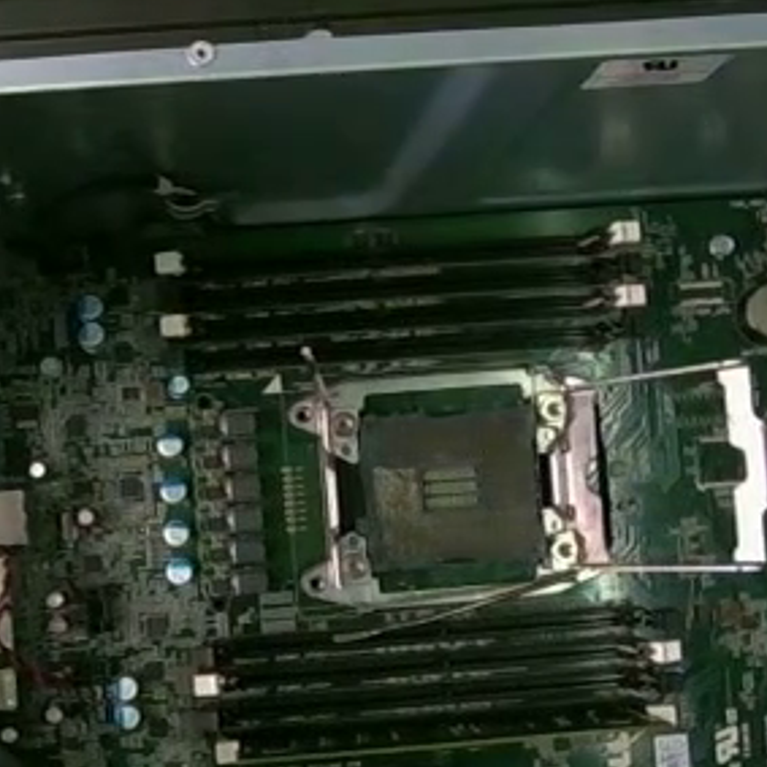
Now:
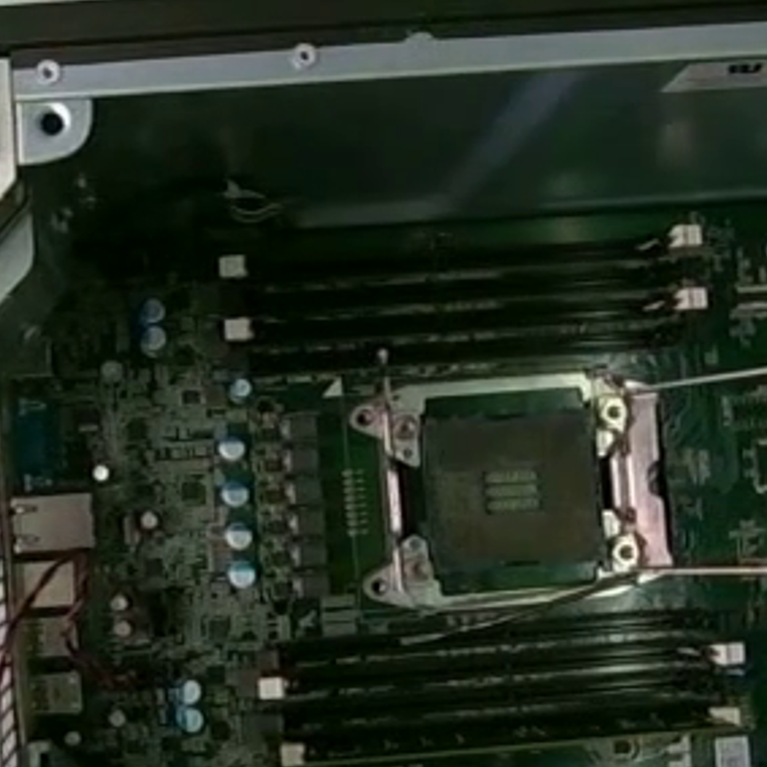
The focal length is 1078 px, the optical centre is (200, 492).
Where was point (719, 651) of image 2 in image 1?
[656, 649]
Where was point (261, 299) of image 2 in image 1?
[200, 296]
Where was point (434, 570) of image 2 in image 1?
[372, 567]
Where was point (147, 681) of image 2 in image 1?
[85, 678]
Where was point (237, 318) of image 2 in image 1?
[173, 315]
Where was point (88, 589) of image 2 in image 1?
[23, 586]
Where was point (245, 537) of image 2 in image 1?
[182, 534]
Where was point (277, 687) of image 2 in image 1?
[213, 683]
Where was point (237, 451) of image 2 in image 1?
[175, 447]
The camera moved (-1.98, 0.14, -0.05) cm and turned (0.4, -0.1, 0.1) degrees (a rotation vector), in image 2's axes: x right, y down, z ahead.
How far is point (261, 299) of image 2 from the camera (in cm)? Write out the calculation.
In image 1: (200, 296)
Lens distortion: small
Corrected for the turn = (200, 296) rotated by (-0.4, 0.1, -0.1) degrees = (202, 304)
Parallax in x = 202 - 261 = -59 px
Pixels from centre = 202 - 200 = 2 px
Depth = (focal length * move right - pixels from centre * move ahead) / parallax = (1078 * (-1.98) - 2 * (-0.05)) / (-59) = (-2134.44 - (-0.1)) / (-59) = -2134.34 / (-59) = 36.2 cm
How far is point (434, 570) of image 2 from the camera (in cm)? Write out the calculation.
In image 1: (372, 567)
Lens distortion: small
Corrected for the turn = (372, 567) rotated by (-0.4, 0.1, -0.1) degrees = (374, 574)
Parallax in x = 374 - 434 = -60 px
Pixels from centre = 374 - 200 = 174 px
Depth = (focal length * move right - pixels from centre * move ahead) / parallax = (1078 * (-1.98) - 174 * (-0.05)) / (-60) = (-2134.44 - (-8.7)) / (-60) = -2125.74 / (-60) = 35.4 cm
